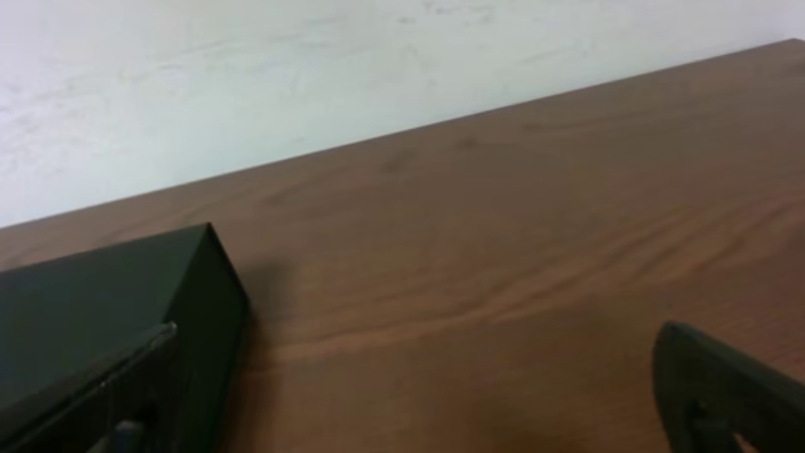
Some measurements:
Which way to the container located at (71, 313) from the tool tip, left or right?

left

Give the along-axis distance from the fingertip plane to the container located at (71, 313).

0.155 m

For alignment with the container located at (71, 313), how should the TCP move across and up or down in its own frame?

0.207 m to the left, 0.118 m down

